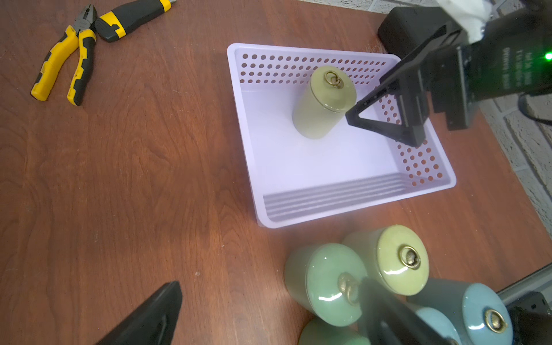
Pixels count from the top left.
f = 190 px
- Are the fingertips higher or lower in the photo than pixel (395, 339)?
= higher
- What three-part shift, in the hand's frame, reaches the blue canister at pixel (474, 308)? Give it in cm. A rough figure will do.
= right: 26 / down: 16 / forward: 9
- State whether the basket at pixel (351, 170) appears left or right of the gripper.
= right
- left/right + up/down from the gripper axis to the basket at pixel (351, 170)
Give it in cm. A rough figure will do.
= right: 15 / down: 7
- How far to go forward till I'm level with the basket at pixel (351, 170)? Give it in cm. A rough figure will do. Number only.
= 27
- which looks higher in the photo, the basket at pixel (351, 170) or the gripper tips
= the basket at pixel (351, 170)
